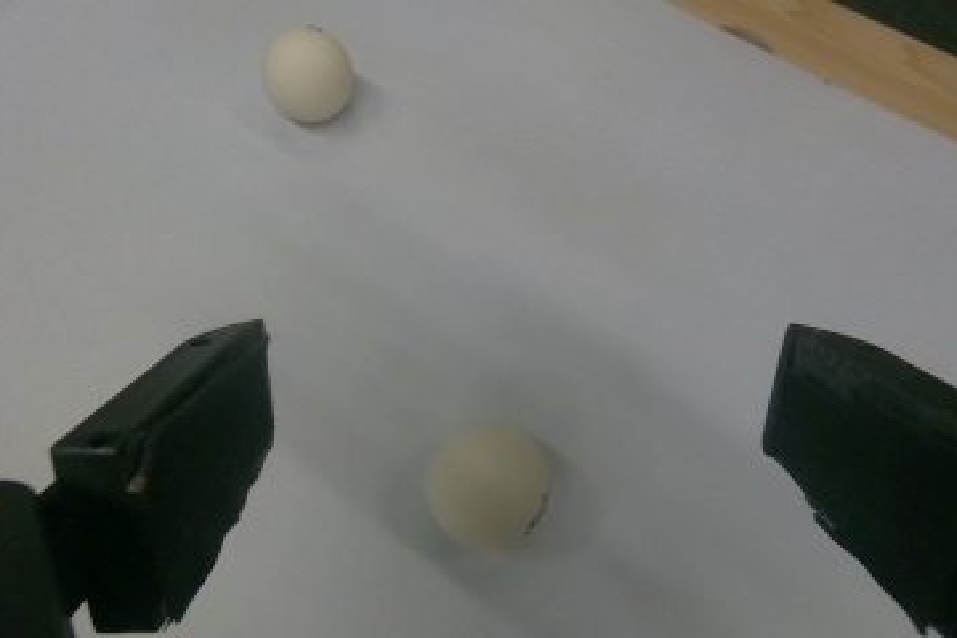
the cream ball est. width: 1.5 inches.
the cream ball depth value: 6.8 inches.
